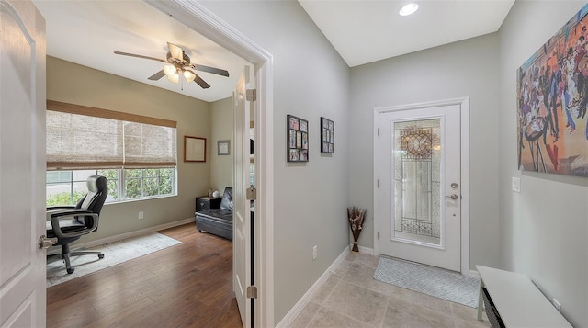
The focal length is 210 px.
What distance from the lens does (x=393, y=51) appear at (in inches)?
105

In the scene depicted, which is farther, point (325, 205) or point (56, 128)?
point (56, 128)

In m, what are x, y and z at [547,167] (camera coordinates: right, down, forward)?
(1.63, 0.02, 1.32)

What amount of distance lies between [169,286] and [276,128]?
2.15 m

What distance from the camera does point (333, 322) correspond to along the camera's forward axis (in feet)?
5.65

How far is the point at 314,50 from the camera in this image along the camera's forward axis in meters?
2.13

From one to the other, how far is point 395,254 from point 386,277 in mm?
560

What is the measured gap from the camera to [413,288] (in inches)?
85.1

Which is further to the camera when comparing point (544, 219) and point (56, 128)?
point (56, 128)

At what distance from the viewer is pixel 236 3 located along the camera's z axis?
125cm

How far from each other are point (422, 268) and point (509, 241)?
37.2 inches

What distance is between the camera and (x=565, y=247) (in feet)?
3.84

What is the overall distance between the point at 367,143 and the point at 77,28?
145 inches

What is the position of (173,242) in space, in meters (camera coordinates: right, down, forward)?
(-2.05, 1.33, 3.48)

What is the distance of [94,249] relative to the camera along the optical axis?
3131 mm

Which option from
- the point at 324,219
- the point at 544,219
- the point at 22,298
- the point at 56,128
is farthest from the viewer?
the point at 56,128

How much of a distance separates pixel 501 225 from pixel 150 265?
13.8 ft

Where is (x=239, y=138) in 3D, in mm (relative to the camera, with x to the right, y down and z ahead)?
(-477, -224, 1789)

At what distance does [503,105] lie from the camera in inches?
83.3

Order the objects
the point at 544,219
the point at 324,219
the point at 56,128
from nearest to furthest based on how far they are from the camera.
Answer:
the point at 544,219
the point at 324,219
the point at 56,128

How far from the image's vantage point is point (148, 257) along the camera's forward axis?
2.90 meters

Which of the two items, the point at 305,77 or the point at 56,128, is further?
the point at 56,128

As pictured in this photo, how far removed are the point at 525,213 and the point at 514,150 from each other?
22.5 inches
